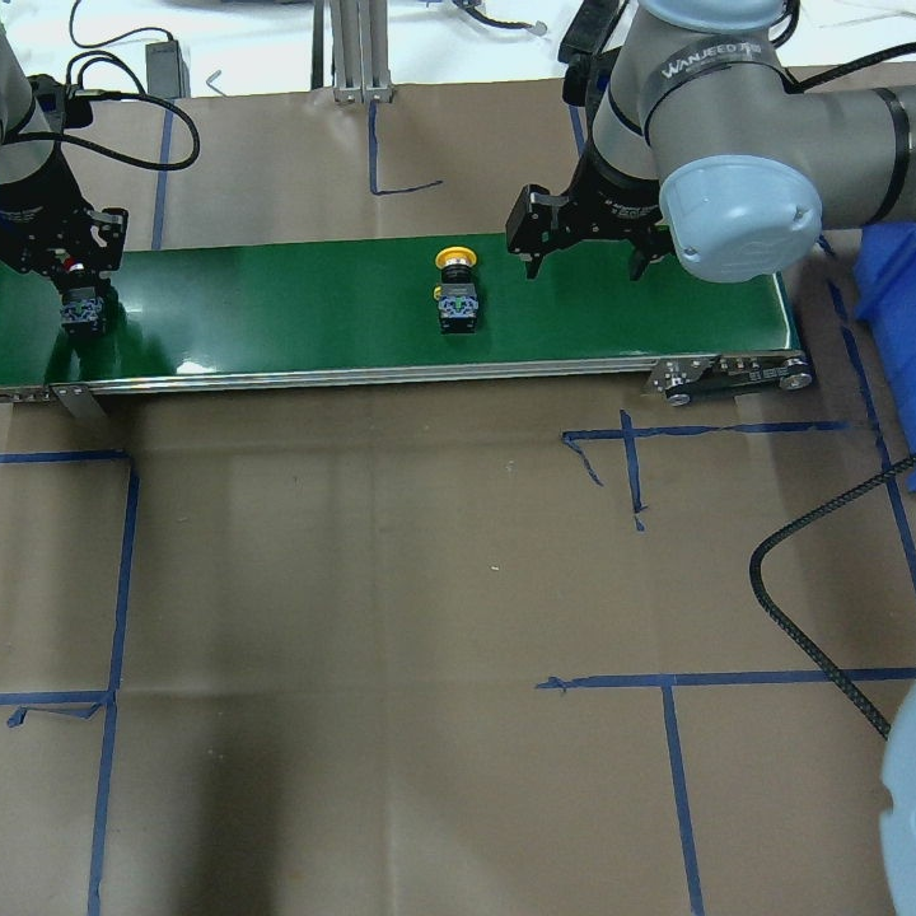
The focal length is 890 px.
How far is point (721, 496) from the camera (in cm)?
84.0
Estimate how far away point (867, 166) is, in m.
0.471
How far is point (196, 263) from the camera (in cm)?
90.1
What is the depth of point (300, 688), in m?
0.789
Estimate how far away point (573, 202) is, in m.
0.685
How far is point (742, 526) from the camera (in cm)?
82.9
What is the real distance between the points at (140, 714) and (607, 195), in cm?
58.0
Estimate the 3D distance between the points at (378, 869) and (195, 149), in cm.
80.1
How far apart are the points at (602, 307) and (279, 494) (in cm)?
36.3
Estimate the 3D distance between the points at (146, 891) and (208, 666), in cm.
18.6
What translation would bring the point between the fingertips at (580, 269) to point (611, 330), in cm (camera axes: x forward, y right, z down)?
5.4, 4.2, 4.7
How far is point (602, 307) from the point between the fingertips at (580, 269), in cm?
8.4
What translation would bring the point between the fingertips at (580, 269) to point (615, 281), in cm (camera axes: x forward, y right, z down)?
7.6, 5.3, -0.4
